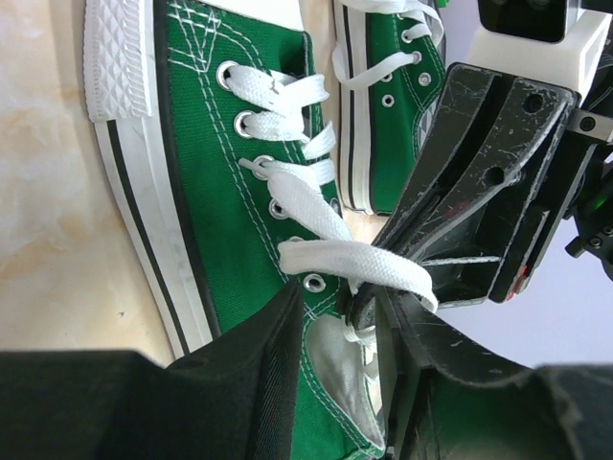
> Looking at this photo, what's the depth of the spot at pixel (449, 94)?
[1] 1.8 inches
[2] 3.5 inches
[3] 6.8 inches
3
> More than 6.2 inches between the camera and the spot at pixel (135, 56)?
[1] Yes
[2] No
2
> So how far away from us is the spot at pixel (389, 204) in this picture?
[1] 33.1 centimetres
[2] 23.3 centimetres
1
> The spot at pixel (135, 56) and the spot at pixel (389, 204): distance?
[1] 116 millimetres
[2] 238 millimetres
2
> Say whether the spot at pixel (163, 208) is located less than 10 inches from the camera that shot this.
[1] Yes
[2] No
1
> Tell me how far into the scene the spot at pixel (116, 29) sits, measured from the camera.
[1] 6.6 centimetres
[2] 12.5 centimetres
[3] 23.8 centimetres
2
